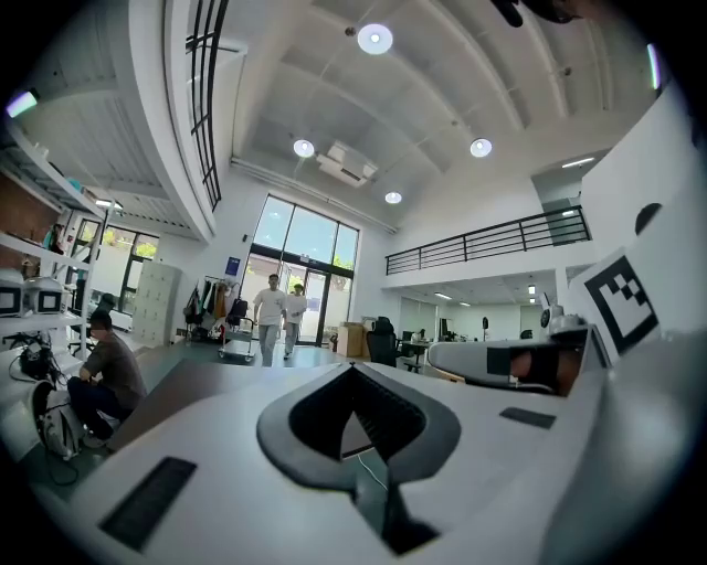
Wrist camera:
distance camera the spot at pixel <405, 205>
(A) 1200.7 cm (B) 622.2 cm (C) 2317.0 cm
(B) 622.2 cm
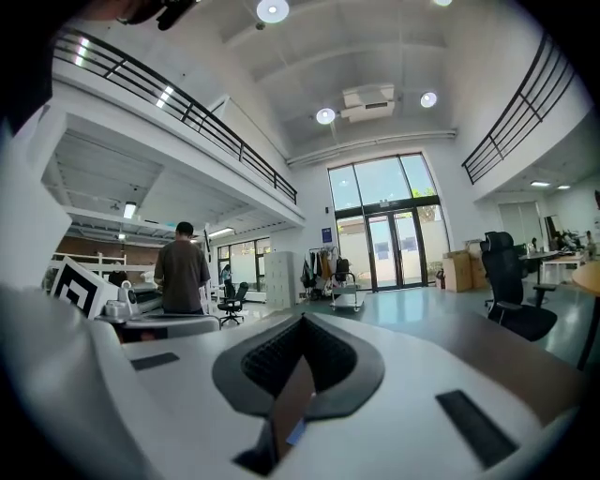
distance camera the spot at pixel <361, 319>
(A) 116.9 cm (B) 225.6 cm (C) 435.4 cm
(B) 225.6 cm
